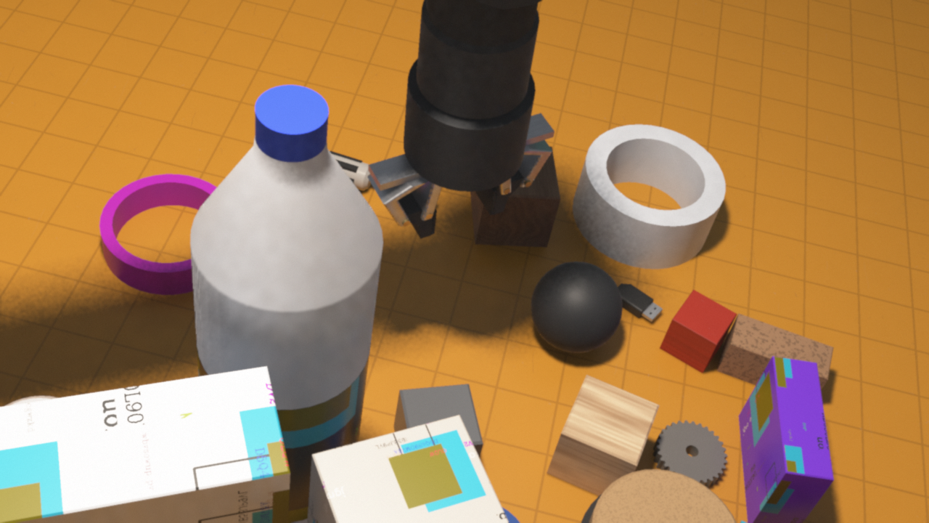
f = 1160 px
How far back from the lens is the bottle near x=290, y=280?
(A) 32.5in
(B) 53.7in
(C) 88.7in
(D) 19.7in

(D)

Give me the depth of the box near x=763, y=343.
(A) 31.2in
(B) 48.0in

(A)

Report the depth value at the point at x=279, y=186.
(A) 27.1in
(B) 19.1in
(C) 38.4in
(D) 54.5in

(B)

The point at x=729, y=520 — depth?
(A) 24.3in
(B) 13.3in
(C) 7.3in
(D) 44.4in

(A)

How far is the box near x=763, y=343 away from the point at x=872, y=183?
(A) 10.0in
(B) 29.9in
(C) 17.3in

(A)

